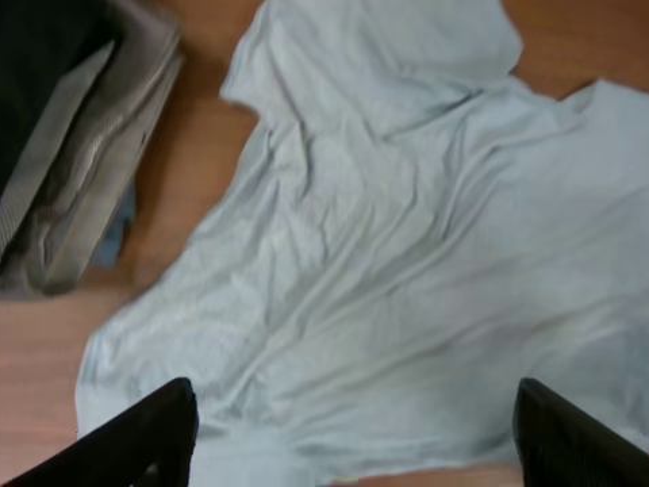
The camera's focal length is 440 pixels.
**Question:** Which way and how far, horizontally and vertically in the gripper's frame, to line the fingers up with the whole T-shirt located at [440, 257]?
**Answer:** right 7.8 centimeters, then down 12.5 centimeters

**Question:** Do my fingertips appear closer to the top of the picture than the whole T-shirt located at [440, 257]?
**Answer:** no

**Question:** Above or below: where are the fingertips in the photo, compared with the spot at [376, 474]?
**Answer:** above

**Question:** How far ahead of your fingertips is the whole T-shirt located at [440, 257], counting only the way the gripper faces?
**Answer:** 30.3 centimeters

